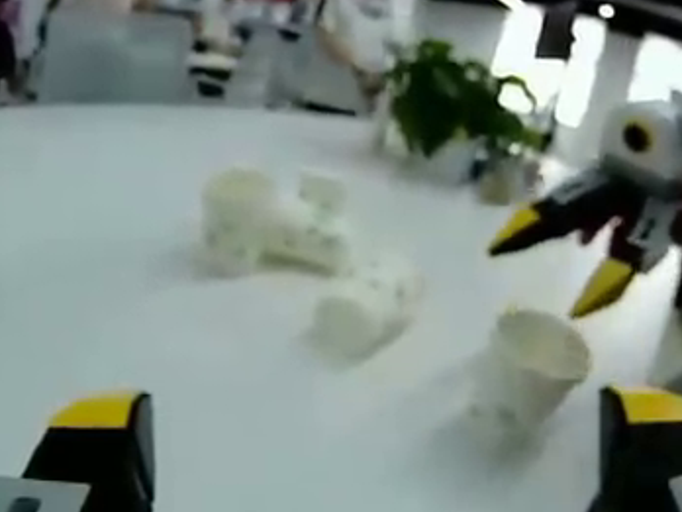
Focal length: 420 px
Can you tell me whether the spot at pixel <228, 487> or the white table at pixel <49, 265> is closer to the camera? Return JSON.
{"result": "spot at pixel <228, 487>"}

How far away does the spot at pixel <306, 289> sit from the point where this was shot, in mm? Return JSON.
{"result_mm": 406}

Kindly provide the distance between the spot at pixel <228, 487> and the paper cups at pixel <285, 226>. Give it in mm. Return JSON.
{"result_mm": 261}

What's the distance from my viewpoint to the paper cups at pixel <285, 226>, in mm? Return JSON.
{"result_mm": 410}

Could you check if the spot at pixel <144, 389> is closer to the camera than 100 millimetres? Return JSON.
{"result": false}

Depth check: which is nearer the camera, the spot at pixel <583, 69> or the spot at pixel <545, 463>? Return JSON.
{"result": "spot at pixel <545, 463>"}

Need to know the nearer one: the spot at pixel <316, 458> or the spot at pixel <614, 442>. Return JSON.
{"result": "spot at pixel <614, 442>"}

